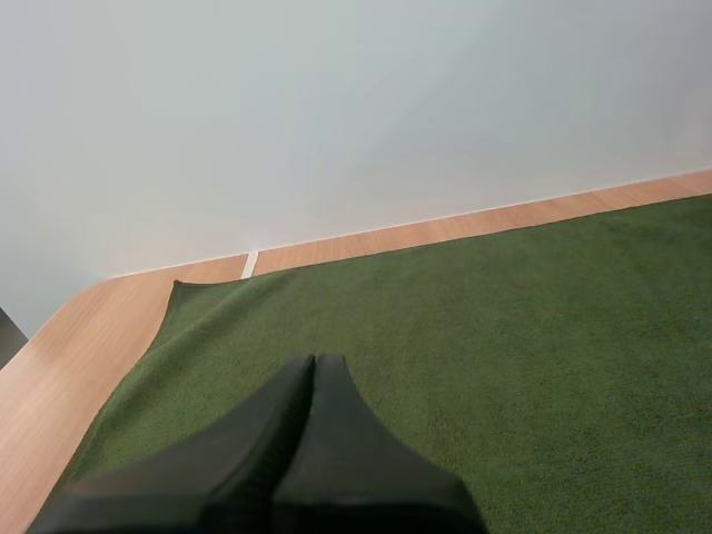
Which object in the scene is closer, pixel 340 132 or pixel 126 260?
pixel 340 132

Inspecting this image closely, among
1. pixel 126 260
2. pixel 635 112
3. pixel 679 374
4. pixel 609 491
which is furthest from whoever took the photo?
pixel 126 260

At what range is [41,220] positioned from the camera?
18.83 inches

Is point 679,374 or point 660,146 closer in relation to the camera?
point 679,374

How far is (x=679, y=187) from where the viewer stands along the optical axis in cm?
44.5

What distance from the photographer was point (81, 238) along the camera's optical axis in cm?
49.2

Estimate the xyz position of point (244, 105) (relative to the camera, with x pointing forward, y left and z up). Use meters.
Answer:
(0.418, 0.115, 0.155)

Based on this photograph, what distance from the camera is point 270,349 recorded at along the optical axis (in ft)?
1.13

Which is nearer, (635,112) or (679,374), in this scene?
(679,374)

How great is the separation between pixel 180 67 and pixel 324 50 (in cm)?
13.4

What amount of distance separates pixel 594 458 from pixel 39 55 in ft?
1.74

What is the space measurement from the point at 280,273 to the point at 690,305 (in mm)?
343

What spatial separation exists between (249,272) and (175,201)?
113 mm

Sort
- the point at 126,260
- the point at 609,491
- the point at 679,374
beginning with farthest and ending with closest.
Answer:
the point at 126,260 → the point at 679,374 → the point at 609,491

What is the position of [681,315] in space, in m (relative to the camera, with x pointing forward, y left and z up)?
(0.293, -0.218, -0.035)

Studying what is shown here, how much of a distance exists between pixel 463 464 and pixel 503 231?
0.25 m

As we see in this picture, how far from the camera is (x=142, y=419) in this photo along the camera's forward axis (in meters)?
0.31

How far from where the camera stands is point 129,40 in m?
0.38

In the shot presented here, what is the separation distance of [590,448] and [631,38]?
372 millimetres

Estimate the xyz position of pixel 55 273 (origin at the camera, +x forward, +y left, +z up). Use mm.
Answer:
(515, 370, -10)

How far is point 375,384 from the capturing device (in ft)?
0.96

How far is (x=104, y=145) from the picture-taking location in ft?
1.43

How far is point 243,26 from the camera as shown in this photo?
0.38 m
